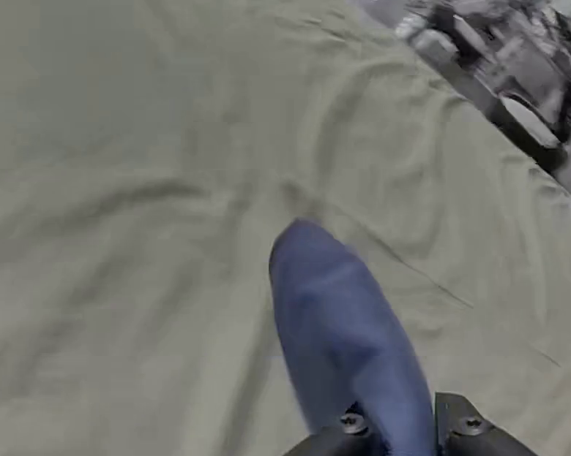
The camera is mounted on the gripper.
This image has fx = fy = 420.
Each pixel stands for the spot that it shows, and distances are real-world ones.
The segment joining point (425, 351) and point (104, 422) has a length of 278 millimetres.
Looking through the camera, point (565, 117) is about 2512 millimetres away.
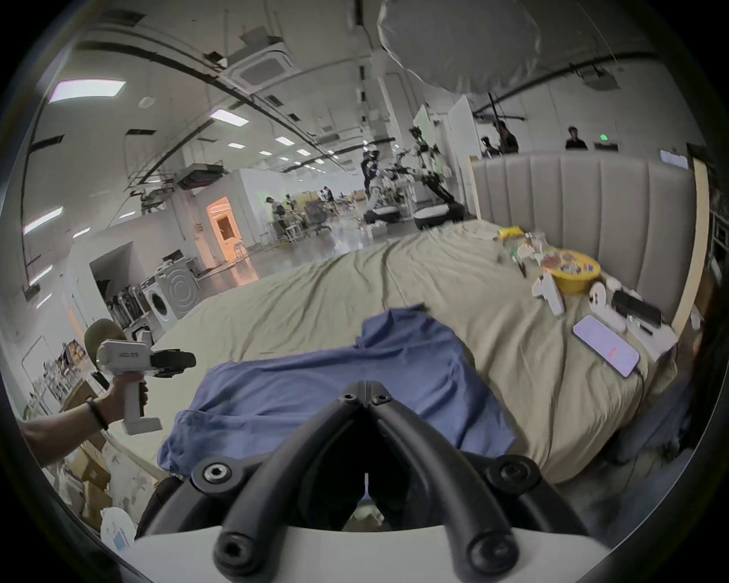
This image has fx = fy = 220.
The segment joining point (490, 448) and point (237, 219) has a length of 8191 millimetres.
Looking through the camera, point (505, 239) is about 745 millimetres away.
